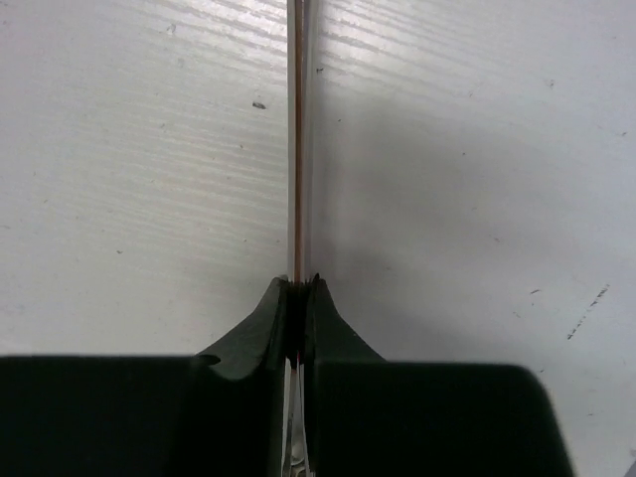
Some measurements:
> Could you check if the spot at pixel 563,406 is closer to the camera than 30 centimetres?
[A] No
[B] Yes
B
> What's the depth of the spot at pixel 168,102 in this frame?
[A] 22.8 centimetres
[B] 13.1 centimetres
B
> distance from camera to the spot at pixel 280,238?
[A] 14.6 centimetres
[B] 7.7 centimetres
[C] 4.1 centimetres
A
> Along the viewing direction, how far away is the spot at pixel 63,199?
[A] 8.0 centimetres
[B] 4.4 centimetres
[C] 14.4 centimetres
C
